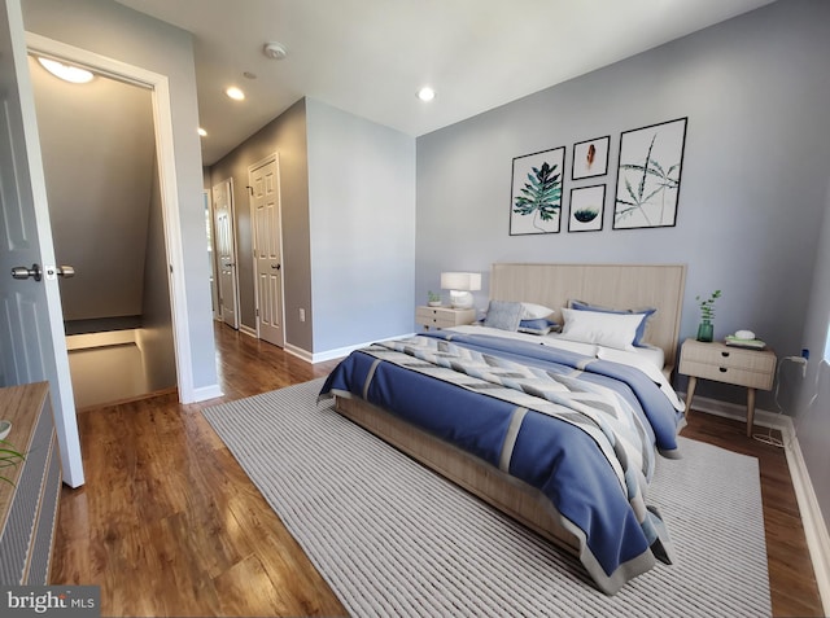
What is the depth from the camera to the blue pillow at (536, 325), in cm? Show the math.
Edge pixels: (518, 327), (559, 327)
Real size across the view ≈ 34.6 cm
Size in pixels = 559 − 518 = 41 px
Focal length ≈ 330 px
Depth = focal length × real size / size in pixels = 330 × 34.6 / 41 = 278.5 cm
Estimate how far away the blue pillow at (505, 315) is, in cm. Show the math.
Edge pixels: (486, 311), (521, 318)
Real size across the view ≈ 31.1 cm
Size in pixels = √((521 − 486)² + (318 − 311)²) = 36 px
Depth = focal length × real size / size in pixels = 330 × 31.1 / 36 = 285.1 cm
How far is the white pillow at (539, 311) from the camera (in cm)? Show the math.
Edge pixels: (522, 314), (554, 312)
Real size across the view ≈ 28.8 cm
Size in pixels = √((554 − 522)² + (314 − 312)²) = 32 px
Depth = focal length × real size / size in pixels = 330 × 28.8 / 32 = 297.0 cm
